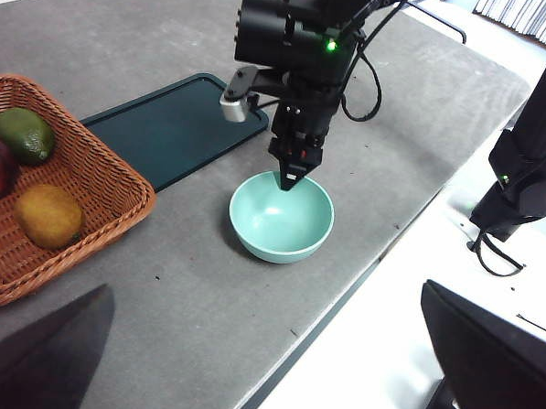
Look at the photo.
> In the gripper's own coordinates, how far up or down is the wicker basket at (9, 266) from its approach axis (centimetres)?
Shift 14.7 centimeters down.
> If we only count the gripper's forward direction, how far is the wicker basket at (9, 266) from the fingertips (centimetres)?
About 26.7 centimeters.
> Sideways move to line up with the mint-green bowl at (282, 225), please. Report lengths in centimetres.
Close to 1.5 centimeters right.
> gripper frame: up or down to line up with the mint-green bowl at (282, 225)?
It's down in the gripper's frame.
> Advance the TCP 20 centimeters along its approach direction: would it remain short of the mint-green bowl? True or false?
true
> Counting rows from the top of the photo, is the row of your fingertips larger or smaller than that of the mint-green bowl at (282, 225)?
The row number is larger for the fingertips.
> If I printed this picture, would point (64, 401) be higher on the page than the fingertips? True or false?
False.
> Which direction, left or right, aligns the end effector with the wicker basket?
Hmm, left.
